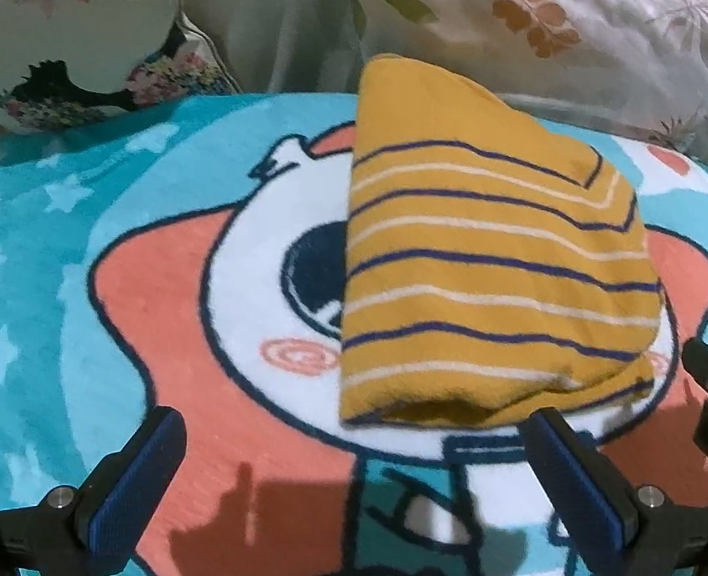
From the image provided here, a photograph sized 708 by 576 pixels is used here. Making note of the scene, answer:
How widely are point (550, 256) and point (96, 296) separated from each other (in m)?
0.311

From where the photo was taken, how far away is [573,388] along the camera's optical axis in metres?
0.194

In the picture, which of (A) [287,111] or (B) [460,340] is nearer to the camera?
(B) [460,340]

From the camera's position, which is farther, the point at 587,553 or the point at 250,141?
the point at 250,141

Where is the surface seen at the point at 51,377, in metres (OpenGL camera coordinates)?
(-0.220, -0.064, -0.224)

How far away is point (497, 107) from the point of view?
0.282 m

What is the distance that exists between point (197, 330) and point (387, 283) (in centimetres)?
12.7

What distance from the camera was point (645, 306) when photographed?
20.2cm

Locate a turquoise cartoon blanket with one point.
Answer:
(2, 272)

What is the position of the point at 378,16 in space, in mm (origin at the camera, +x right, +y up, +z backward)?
(22, 243, -299)

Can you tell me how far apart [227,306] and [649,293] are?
0.274 meters

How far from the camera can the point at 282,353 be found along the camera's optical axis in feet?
0.773

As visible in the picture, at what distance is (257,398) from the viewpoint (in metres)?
0.221

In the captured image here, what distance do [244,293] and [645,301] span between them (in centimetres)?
26.0

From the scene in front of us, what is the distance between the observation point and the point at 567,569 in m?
0.163

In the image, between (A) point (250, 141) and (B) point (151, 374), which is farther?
(A) point (250, 141)

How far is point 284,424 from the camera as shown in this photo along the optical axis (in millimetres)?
214

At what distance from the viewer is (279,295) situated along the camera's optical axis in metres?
0.256
